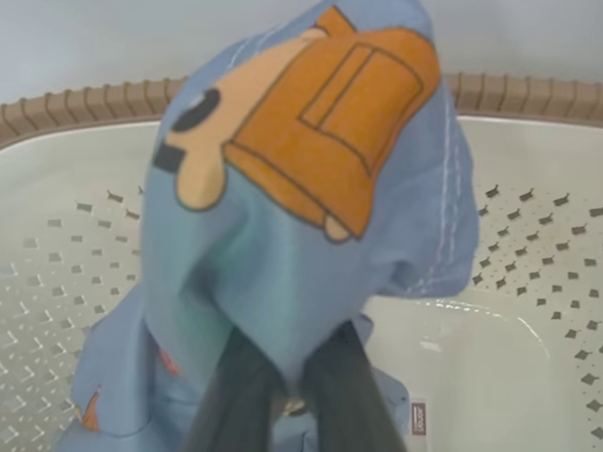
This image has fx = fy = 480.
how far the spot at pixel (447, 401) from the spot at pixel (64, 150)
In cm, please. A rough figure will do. 19 centimeters
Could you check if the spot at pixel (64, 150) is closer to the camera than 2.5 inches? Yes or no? no
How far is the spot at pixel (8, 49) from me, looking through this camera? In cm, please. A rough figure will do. 15 centimeters
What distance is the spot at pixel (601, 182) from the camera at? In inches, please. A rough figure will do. 5 inches
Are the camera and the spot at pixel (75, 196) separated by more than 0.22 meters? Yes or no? no
